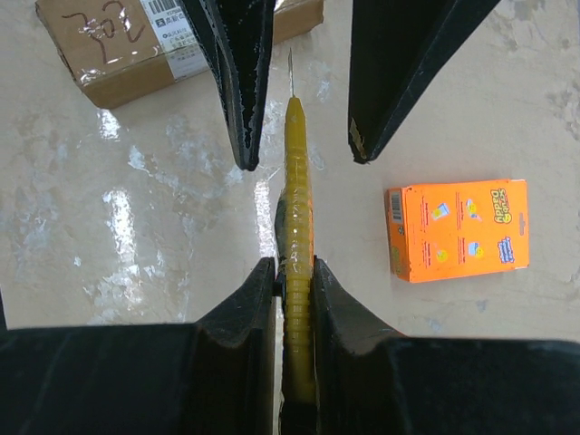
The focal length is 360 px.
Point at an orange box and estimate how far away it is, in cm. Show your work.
Location: (458, 230)
Edges: (389, 235), (527, 226)
Size in the image = sqrt((527 - 389)**2 + (235 - 226)**2) = 138 px
Physical size ~ 16.0 cm
Depth = focal length * physical size / size in the image = 360 * 16.0 / 138 = 41.7 cm
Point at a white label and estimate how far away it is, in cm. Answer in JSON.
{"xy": [166, 15], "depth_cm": 29.4}
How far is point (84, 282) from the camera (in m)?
0.356
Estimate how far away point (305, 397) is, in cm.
10.1
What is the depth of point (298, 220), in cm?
11.9
